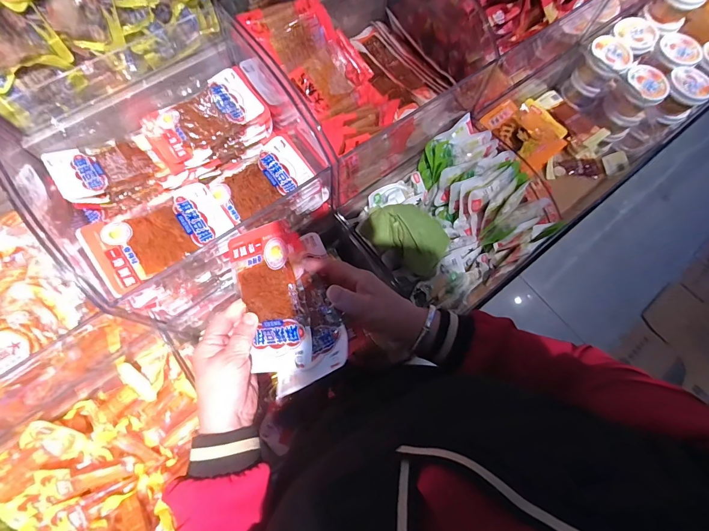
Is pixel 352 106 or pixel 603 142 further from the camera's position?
pixel 603 142

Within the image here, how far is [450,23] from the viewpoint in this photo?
1.816 feet

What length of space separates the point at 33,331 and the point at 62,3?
355mm

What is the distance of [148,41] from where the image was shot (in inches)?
16.93

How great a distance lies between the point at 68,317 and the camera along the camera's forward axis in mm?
420

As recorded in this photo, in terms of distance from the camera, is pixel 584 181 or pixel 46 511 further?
pixel 584 181

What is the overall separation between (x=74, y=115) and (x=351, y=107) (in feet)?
1.173

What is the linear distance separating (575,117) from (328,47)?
1.802ft

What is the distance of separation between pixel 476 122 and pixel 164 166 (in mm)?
506

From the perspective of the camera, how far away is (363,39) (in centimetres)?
60.0

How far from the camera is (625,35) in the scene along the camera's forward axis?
2.281 ft

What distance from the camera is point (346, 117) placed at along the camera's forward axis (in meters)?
0.464

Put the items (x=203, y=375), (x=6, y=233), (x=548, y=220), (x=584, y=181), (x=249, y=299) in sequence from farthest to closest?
(x=584, y=181)
(x=548, y=220)
(x=6, y=233)
(x=249, y=299)
(x=203, y=375)

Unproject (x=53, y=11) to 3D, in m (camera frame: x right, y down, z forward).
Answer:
(-0.309, -0.261, 0.356)

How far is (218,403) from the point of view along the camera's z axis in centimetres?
32.4

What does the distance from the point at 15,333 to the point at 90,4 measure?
0.368 m

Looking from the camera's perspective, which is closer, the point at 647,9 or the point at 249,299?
the point at 249,299

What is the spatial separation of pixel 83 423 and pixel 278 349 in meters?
0.395

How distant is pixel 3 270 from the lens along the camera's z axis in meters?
0.416

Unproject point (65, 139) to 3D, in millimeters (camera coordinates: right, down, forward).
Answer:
(-384, -168, 460)

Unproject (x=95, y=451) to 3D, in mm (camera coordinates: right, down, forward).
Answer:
(-364, 261, 486)

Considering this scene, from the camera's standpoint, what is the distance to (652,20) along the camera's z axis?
70.1 cm

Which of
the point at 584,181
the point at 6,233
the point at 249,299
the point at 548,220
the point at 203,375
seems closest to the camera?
the point at 203,375
